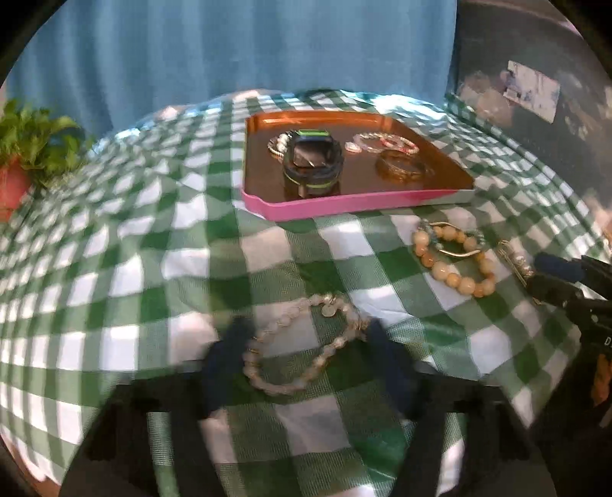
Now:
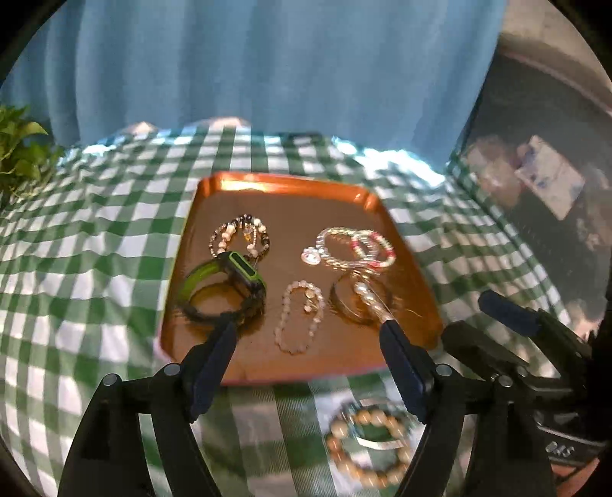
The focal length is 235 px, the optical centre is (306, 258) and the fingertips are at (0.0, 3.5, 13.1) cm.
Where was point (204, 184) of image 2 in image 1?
[250, 123]
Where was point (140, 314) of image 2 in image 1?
[216, 190]
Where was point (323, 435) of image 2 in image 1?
[408, 246]
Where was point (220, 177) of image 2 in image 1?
[261, 116]
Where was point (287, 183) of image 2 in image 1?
[316, 116]
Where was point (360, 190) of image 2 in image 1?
[378, 115]
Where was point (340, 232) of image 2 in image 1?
[370, 135]
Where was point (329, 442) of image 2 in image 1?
[417, 250]
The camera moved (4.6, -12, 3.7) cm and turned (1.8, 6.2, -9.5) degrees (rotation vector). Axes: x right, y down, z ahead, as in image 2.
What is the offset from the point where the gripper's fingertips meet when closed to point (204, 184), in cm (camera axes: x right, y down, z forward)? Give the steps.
Same point in image 1: (250, 123)
Lens distortion: too large to triangulate
Depth by eye ~ 27.2 cm
Right of the camera ~ -13.1 cm
Down from the camera ~ -9.6 cm
From the fingertips = (right, down, depth) - fingertips = (-13.1, -9.6, 27.2) - (0.0, 3.5, 13.1) = (-13.1, -13.1, 14.1) cm
Between the fingers? no
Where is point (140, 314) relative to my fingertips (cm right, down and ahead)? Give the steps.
Same point in image 1: (216, 190)
Lens distortion: too large to triangulate
Depth by eye ~ 15.9 cm
Right of the camera ~ -14.1 cm
Down from the camera ~ 4.7 cm
From the fingertips = (right, down, depth) - fingertips = (-14.1, 4.7, 15.9) - (0.0, 3.5, 13.1) = (-14.1, 1.2, 2.8) cm
Between the fingers? no
